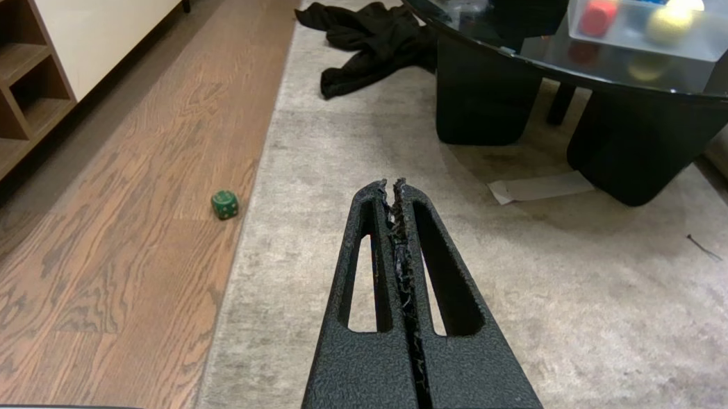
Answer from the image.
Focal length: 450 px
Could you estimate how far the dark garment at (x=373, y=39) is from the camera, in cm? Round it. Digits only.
155

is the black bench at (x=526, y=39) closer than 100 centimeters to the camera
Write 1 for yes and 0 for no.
1

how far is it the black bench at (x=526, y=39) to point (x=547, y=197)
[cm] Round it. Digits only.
46

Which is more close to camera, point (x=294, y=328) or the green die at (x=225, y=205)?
point (x=294, y=328)

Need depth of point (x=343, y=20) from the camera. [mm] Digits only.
1704

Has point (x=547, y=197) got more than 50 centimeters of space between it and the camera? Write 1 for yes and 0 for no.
1

